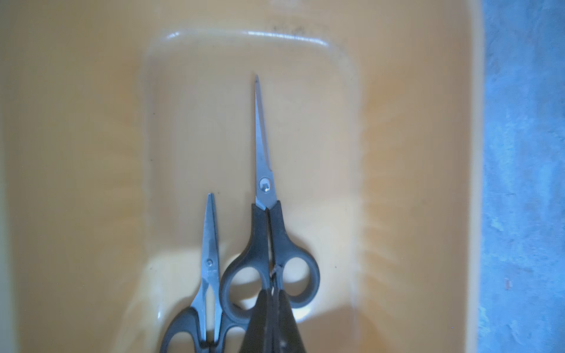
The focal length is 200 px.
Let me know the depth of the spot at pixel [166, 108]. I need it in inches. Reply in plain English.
Looking through the camera, the spot at pixel [166, 108] is about 4.1 inches away.
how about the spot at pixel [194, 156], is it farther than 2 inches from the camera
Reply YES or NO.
YES
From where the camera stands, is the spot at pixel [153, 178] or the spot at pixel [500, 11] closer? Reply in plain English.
Measured from the camera, the closer of the spot at pixel [153, 178] and the spot at pixel [500, 11] is the spot at pixel [153, 178].
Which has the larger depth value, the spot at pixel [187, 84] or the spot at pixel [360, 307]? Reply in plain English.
Out of the spot at pixel [187, 84] and the spot at pixel [360, 307], the one further from the camera is the spot at pixel [360, 307].
